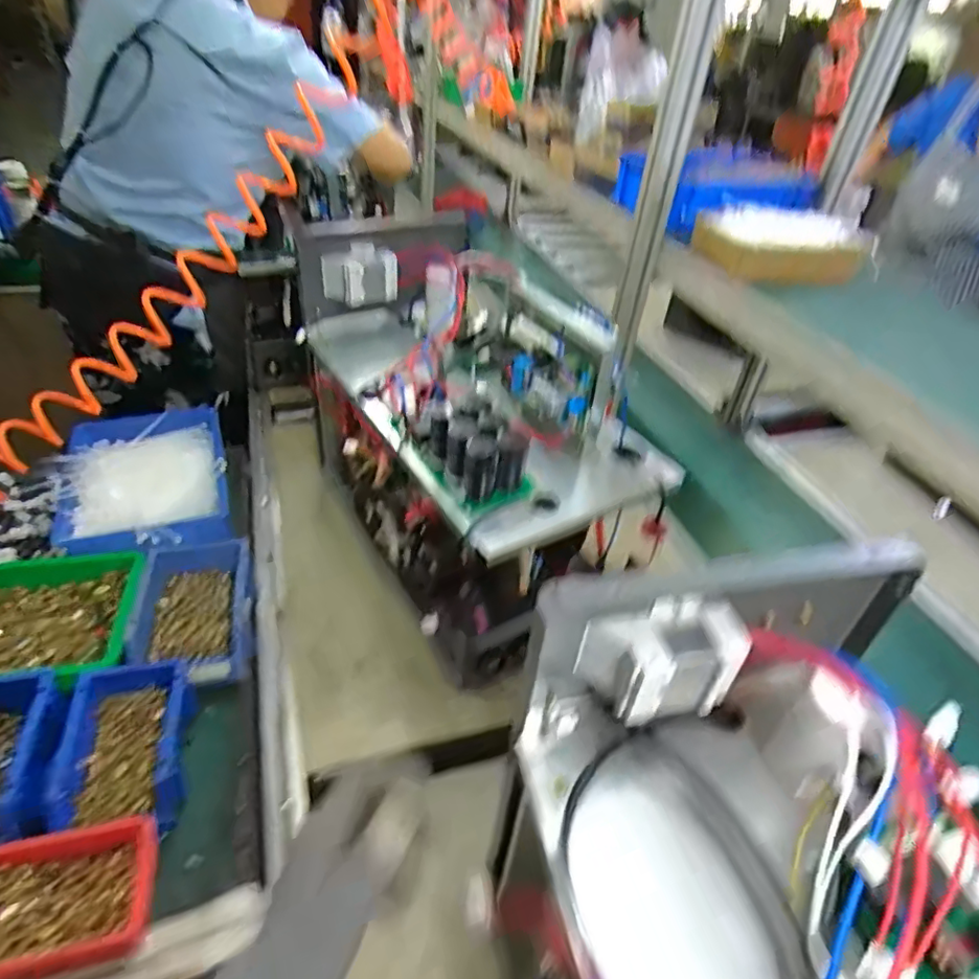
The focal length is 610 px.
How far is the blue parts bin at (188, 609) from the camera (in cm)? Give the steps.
Edge pixels: (196, 546), (196, 686)
Real size: about 16.8 cm
Size in the image = 686 - 546 = 140 px
Depth = focal length * real size / size in the image = 610 * 16.8 / 140 = 73.2 cm
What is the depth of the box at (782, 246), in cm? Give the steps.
Edge pixels: (690, 241), (869, 254)
Real size: about 27.1 cm
Size in the image = sqrt((869 - 690)^2 + (254 - 241)^2) = 179 px
Depth = focal length * real size / size in the image = 610 * 27.1 / 179 = 92.4 cm
